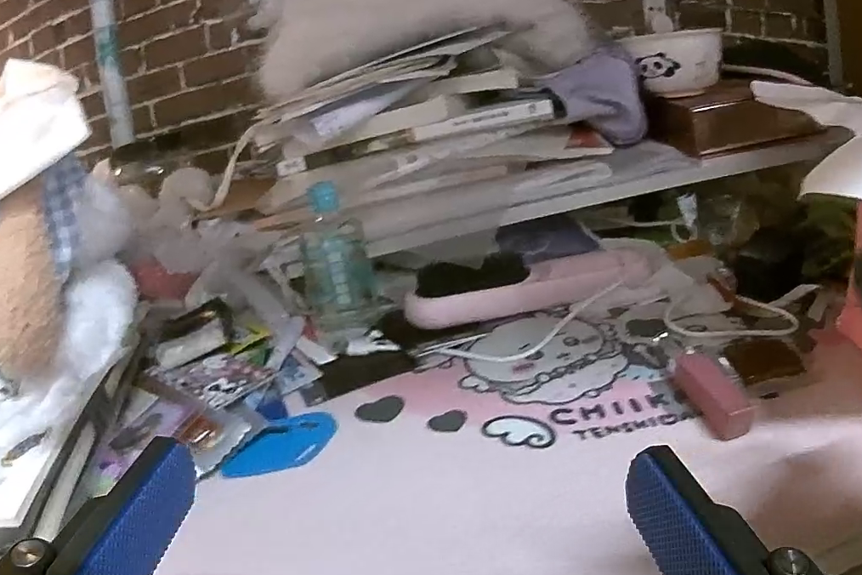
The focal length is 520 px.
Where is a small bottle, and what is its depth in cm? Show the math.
Pixel: (337, 271)
Edges: (303, 265), (366, 252)
Apparent span = √((366 - 303)² + (265 - 252)²) = 64 px
Real span ≈ 5.0 cm
Depth = focal length × real span / apparent span = 520 × 5.0 / 64 = 40.6 cm
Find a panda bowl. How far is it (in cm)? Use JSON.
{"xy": [677, 64], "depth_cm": 39.8}
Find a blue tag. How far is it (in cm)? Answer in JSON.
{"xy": [289, 444], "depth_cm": 28.2}
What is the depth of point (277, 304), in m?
0.435
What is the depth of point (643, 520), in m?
0.097
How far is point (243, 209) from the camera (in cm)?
49.0
